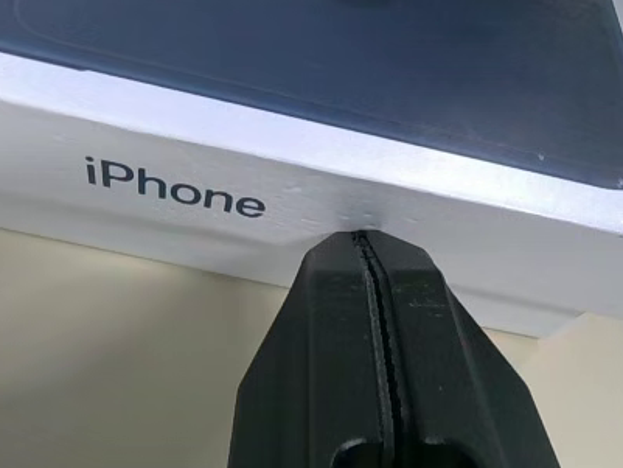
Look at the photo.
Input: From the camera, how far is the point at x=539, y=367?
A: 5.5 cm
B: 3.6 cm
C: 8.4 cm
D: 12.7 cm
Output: D
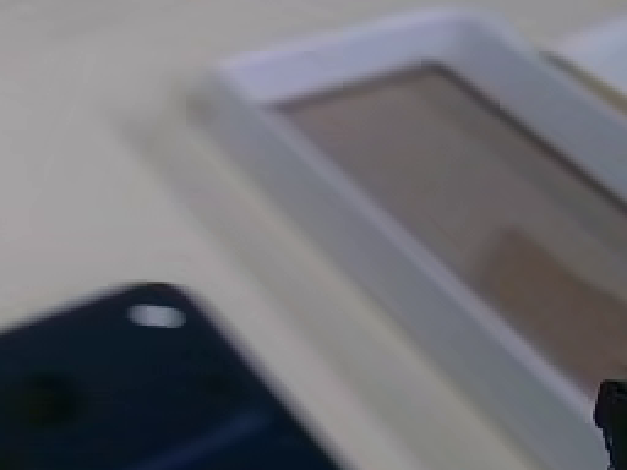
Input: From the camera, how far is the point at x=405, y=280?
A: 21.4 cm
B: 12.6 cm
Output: A
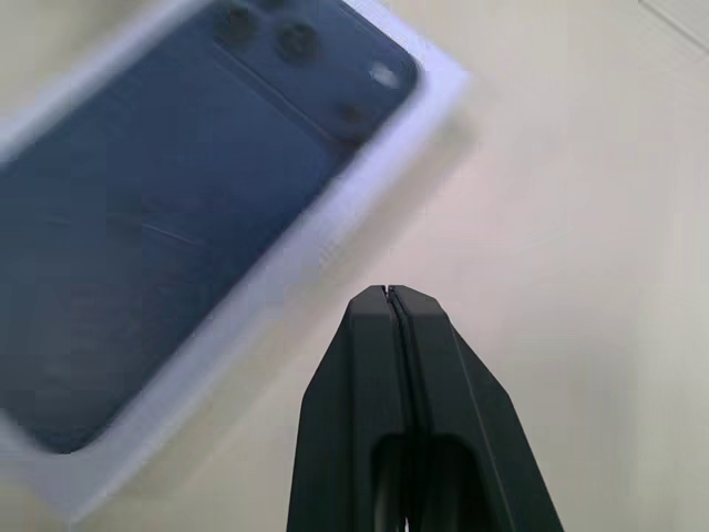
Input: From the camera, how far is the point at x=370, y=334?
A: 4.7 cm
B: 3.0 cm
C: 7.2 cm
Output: C
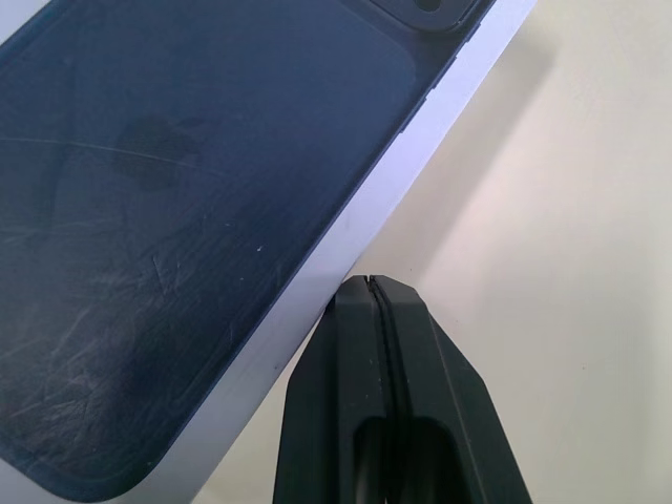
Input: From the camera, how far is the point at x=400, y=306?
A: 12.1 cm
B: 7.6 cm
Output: B
